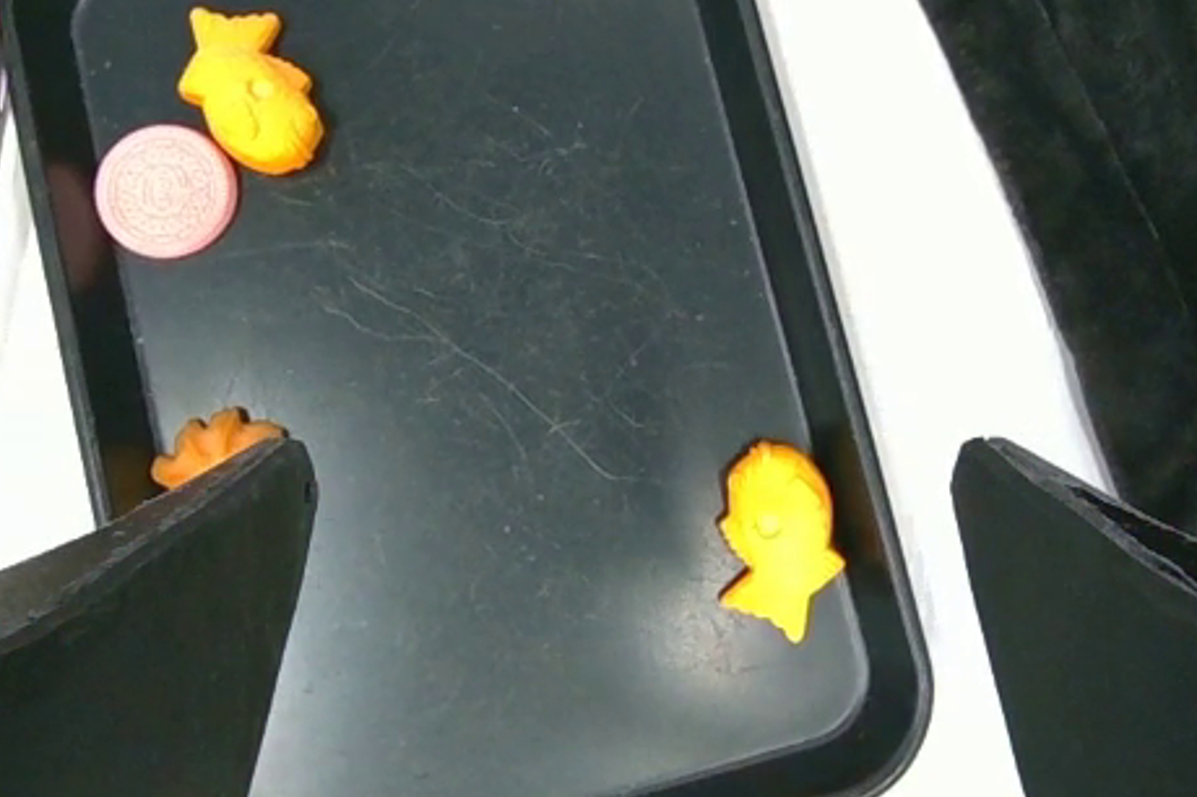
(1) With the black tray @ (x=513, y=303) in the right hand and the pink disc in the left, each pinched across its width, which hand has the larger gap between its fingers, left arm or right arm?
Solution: Right arm
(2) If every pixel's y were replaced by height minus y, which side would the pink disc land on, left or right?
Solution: Left
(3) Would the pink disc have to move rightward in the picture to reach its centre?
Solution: Yes
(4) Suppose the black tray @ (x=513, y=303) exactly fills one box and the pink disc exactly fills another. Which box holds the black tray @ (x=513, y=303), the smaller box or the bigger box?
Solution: The bigger box
